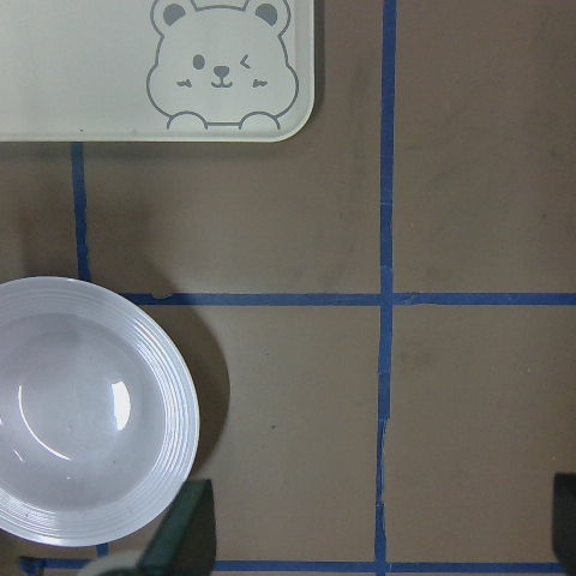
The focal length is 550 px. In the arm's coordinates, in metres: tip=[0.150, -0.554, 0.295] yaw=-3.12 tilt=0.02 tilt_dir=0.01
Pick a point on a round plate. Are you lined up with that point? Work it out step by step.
Round plate: pixel (78, 389)
Where the gripper would land: (362, 325)
Error right in the picture ≈ -0.236 m
Error up in the picture ≈ -0.049 m
Picture right, in the arm's axes = (cos(yaw), sin(yaw)) = (cos(-3.12), sin(-3.12)) = (-1.000, -0.022)
Picture up, in the arm's axes = (-sin(yaw), cos(yaw)) = (0.022, -1.000)
Move = error right * picture right + error up * picture up = -0.236 * (-1.000, -0.022) + (-0.049) * (0.022, -1.000) = (0.235, 0.054) m
Goal = tip + move = (0.150, -0.554) + (0.235, 0.054) = (0.385, -0.500) m
Length of the move = sqrt(0.235^2 + 0.054^2) = 0.241 m
Lined up (within 0.02 m)? 0.241 >= 0.02, so no
